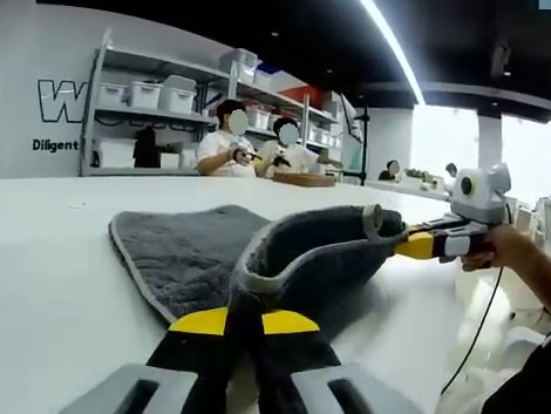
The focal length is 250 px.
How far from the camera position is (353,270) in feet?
0.563

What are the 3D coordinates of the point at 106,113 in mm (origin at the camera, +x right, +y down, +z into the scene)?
(-1733, -980, 2003)

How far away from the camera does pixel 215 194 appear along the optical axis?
0.762m

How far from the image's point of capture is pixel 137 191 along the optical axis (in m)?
0.636

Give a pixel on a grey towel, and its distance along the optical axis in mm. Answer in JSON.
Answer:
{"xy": [195, 251], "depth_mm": 254}

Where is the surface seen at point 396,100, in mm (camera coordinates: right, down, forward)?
(2980, -2459, 5026)

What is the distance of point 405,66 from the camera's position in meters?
3.087

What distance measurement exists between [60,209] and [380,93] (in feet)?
20.524

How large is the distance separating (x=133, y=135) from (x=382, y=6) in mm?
3715

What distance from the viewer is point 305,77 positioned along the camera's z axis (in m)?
4.740

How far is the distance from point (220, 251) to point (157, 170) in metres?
2.398

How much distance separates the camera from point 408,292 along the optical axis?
0.784 feet

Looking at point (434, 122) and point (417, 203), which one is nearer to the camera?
point (417, 203)

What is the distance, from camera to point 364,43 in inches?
128.81

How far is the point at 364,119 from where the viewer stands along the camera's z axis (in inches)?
85.99

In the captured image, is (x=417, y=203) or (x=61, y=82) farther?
(x=61, y=82)

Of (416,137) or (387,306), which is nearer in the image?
(387,306)

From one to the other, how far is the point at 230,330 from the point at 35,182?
990 mm
